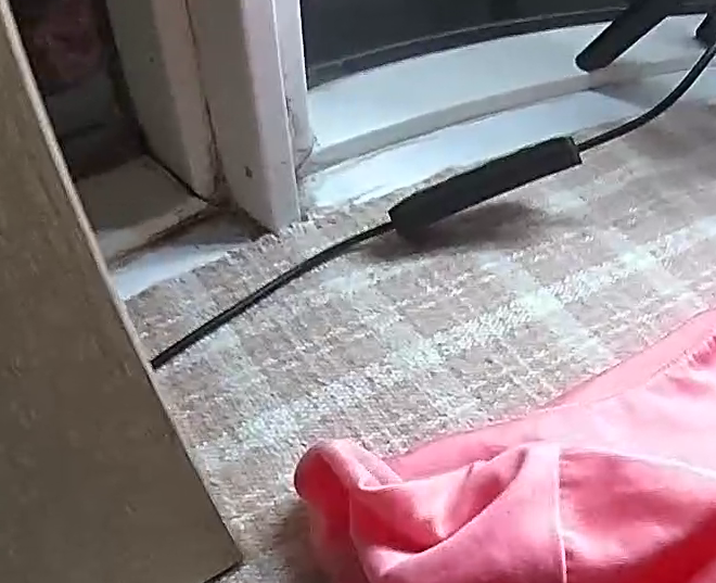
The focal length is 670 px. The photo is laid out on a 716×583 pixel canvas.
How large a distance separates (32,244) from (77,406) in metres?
0.034

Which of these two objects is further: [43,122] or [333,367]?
[333,367]

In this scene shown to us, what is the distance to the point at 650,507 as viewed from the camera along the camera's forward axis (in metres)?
0.115

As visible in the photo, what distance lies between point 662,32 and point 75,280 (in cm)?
38.5

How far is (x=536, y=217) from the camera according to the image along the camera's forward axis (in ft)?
0.817

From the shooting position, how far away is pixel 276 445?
0.184m

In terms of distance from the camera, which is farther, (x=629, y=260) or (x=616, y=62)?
(x=616, y=62)

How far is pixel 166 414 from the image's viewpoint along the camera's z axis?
12.7 centimetres

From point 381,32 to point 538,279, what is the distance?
0.145 metres

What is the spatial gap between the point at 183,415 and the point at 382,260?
8.7cm

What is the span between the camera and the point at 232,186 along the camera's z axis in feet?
0.819

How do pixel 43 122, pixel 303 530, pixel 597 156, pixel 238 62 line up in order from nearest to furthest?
pixel 43 122, pixel 303 530, pixel 238 62, pixel 597 156

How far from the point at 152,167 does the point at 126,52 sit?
0.172 ft

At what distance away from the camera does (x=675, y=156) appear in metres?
0.283

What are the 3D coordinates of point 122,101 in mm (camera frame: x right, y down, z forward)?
(-97, -83, 260)

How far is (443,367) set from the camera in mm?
200

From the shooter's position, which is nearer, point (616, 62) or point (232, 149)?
point (232, 149)

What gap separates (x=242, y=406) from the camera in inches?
7.69

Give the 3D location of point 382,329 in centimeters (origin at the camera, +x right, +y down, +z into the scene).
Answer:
(0.8, 1.2, 21.3)

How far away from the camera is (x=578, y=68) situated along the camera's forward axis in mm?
324

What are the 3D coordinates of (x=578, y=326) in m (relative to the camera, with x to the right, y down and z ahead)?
(0.071, 0.009, 0.210)

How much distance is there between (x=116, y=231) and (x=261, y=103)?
0.256 feet

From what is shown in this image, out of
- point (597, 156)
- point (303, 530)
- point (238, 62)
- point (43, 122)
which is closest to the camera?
point (43, 122)
